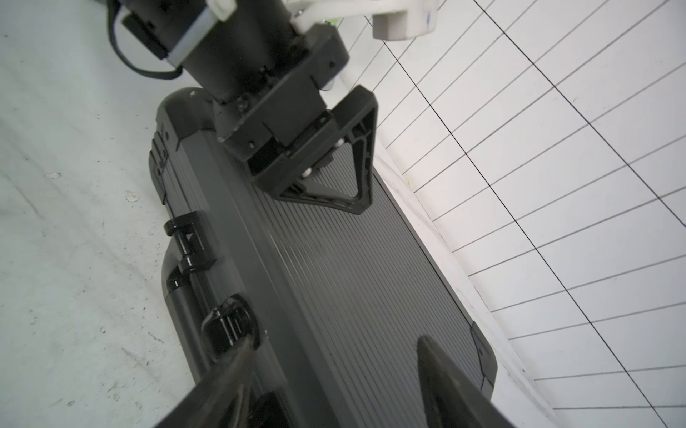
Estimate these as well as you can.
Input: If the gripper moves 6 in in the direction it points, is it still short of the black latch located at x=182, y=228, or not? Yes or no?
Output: no
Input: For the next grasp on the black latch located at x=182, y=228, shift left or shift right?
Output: left
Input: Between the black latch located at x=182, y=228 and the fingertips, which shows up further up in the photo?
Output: the black latch located at x=182, y=228
